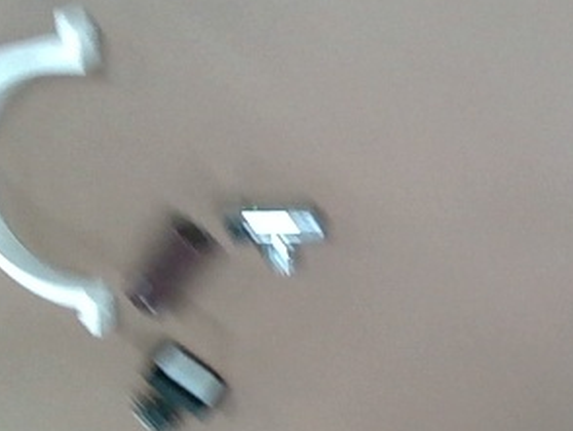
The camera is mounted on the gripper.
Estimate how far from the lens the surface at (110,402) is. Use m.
0.568
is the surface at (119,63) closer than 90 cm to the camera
Yes.
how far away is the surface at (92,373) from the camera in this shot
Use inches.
22.2
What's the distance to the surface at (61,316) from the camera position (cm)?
55.6
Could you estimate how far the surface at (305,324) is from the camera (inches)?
20.2
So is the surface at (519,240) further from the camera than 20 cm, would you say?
Yes.
